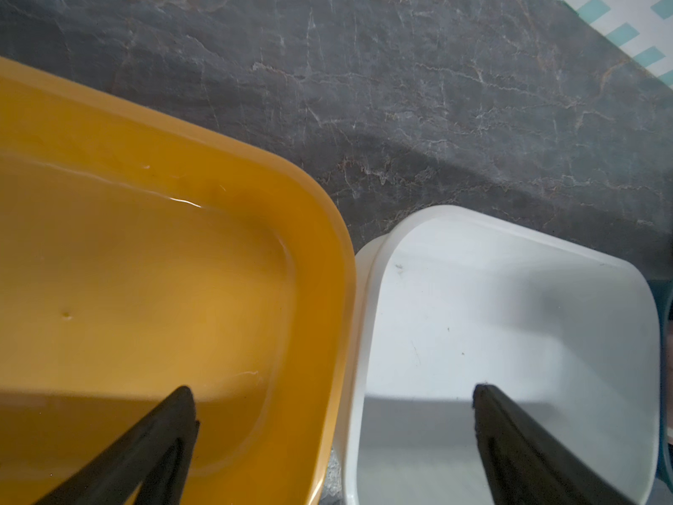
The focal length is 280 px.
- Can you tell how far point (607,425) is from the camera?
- 22 cm
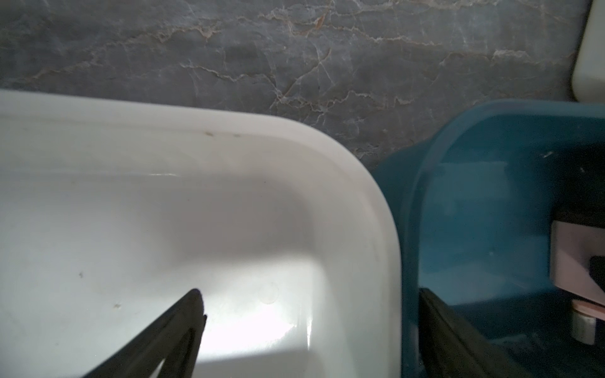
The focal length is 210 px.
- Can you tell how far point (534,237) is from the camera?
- 17 cm
